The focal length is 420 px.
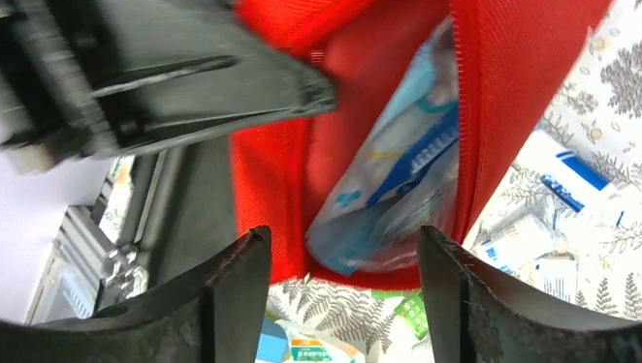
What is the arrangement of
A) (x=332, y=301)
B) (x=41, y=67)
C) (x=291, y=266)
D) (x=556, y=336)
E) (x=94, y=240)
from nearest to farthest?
1. (x=556, y=336)
2. (x=41, y=67)
3. (x=291, y=266)
4. (x=332, y=301)
5. (x=94, y=240)

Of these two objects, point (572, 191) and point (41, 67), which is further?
point (572, 191)

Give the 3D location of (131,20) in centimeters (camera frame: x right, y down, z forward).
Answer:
(-6.0, -5.1, 13.7)

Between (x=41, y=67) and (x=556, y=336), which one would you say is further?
(x=41, y=67)

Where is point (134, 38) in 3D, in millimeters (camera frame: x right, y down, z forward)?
(-61, -47, 141)

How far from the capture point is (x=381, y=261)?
0.171 meters

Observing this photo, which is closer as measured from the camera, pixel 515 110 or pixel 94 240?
pixel 515 110

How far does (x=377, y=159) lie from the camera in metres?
0.157

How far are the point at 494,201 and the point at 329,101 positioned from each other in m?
0.264

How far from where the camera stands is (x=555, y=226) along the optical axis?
31.8 centimetres

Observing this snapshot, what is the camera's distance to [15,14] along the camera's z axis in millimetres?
127

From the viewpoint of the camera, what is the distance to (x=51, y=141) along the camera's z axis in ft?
0.455

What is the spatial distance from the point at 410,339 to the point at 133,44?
0.350 m

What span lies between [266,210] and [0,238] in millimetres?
725

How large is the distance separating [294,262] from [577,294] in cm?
26.1

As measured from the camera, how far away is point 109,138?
14.7cm

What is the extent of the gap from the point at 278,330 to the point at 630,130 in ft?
1.246

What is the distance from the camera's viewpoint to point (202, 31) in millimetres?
136

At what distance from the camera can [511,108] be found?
0.116 meters

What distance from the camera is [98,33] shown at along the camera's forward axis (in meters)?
0.141

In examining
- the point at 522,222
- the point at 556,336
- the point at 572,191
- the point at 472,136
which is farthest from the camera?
the point at 522,222

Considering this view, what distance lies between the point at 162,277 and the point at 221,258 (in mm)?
182

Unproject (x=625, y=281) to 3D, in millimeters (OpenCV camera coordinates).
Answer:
(230, 76, 301)
